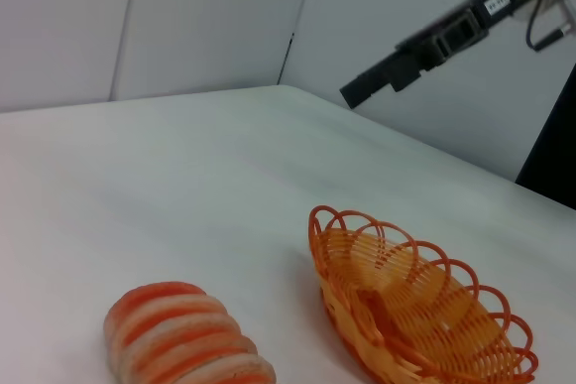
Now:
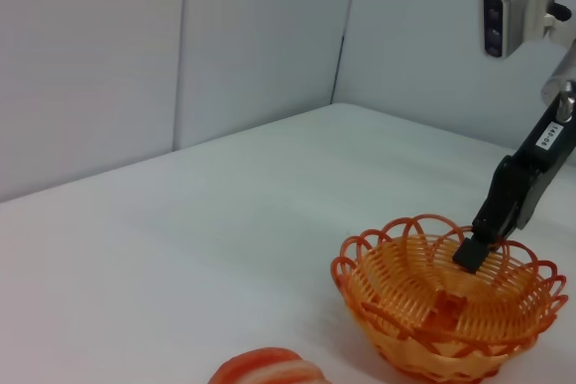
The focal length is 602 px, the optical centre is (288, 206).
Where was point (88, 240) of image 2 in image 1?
[7, 170]
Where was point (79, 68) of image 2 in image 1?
out of view
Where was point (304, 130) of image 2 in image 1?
[247, 104]
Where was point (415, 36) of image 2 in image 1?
[366, 29]
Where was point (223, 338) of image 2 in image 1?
[134, 276]
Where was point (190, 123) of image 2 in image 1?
[131, 76]
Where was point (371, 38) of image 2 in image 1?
[323, 25]
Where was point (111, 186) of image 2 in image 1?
[39, 123]
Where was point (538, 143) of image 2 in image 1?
moved
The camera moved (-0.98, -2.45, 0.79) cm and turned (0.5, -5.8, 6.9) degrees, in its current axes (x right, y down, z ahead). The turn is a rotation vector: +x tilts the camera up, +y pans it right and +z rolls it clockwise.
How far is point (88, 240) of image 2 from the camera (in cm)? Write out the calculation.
Same point in image 1: (7, 170)
Lens distortion: small
Corrected for the turn = (7, 170) rotated by (-0.5, 5.8, -6.9) degrees = (76, 206)
Disparity in y = 206 − 240 = -34 px
Pixels from centre = 206 − 206 = 0 px
Depth = (focal length × move down − pixels from centre × move ahead) ÷ disparity = (602 × (-2.45) − 0 × 0.79) ÷ (-34) = (-1474.9 − 0) ÷ (-34) = -1474.9 ÷ (-34) = 43.4 cm
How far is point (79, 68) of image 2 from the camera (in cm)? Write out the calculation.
Same point in image 1: out of view, so can't triangulate
Depth ≈ 47.7 cm
